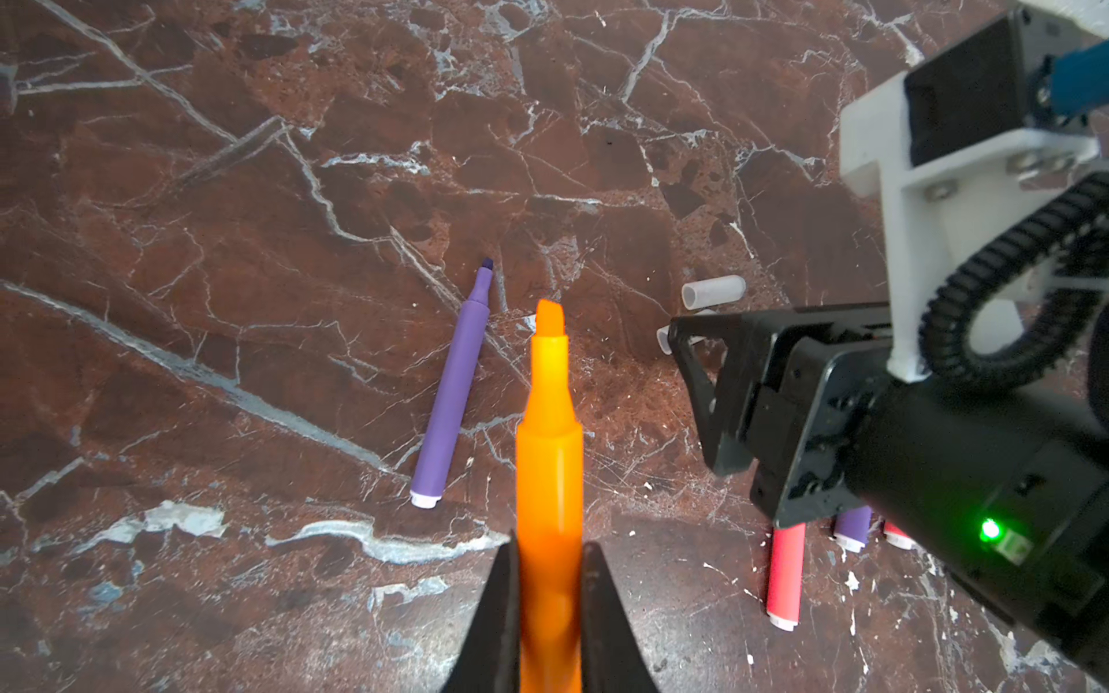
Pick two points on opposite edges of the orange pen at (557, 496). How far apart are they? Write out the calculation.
Actual size ≈ 1.4 cm
Edge pixels: (517, 496), (582, 496)
Size in the image = 582 - 517 = 65 px
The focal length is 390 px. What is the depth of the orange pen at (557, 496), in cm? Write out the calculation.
Distance = focal length · actual size / size in the image = 390 · 1.4 / 65 = 8.4 cm
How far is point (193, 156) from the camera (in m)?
0.198
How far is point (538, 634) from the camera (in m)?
0.067
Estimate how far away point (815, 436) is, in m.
0.125
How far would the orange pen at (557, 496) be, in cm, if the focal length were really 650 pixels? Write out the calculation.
Distance = focal length · actual size / size in the image = 650 · 1.4 / 65 = 14.0 cm
